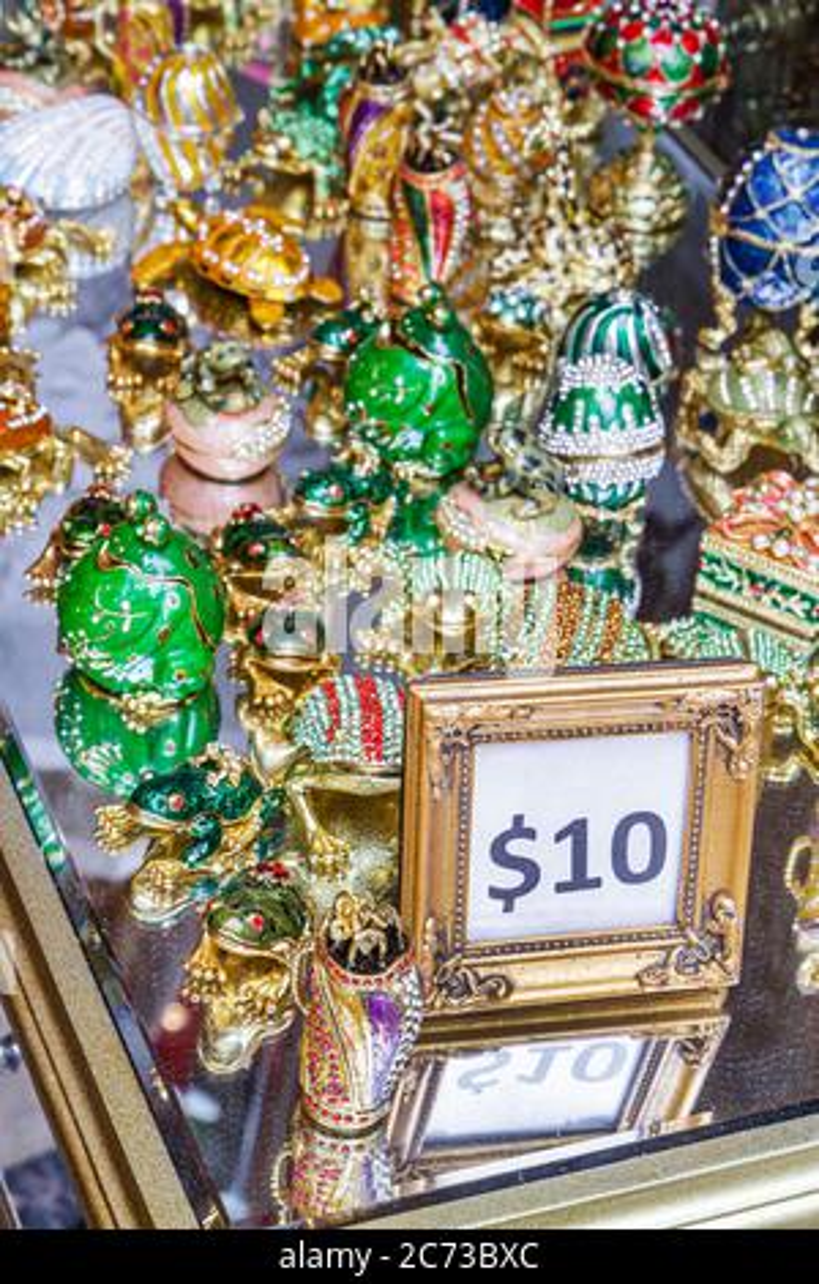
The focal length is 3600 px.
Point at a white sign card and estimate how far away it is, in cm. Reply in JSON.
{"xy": [577, 834], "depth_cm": 85.8}
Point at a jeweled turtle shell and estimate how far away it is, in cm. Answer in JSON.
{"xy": [353, 722], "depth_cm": 96.2}
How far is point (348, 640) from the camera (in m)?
1.02
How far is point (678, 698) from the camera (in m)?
0.85
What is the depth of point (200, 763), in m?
0.95
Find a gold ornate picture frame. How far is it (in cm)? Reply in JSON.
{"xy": [544, 763], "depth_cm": 85.1}
